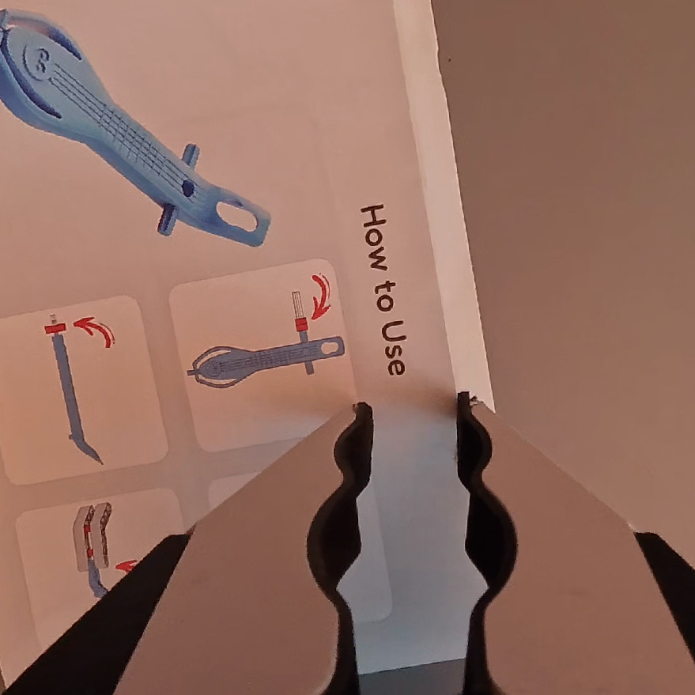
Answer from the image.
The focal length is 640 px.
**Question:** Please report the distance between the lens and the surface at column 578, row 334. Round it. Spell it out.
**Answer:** Fifteen centimetres.

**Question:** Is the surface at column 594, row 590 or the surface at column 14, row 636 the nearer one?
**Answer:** The surface at column 594, row 590.

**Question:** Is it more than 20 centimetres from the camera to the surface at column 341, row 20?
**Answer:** No.

